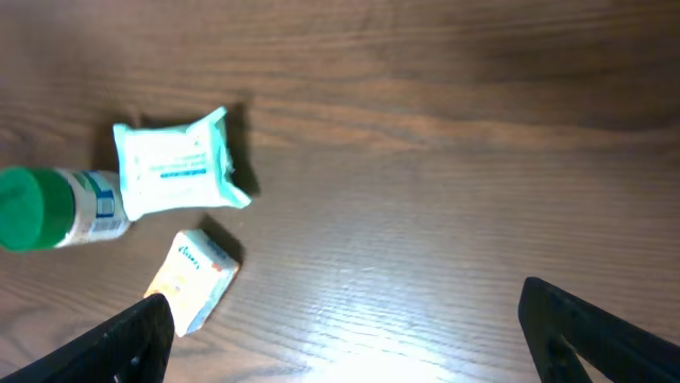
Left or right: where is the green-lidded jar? left
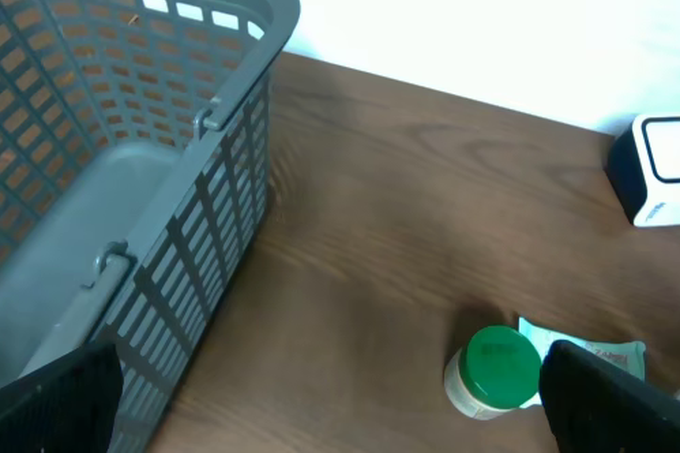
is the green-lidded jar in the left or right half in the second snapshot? right
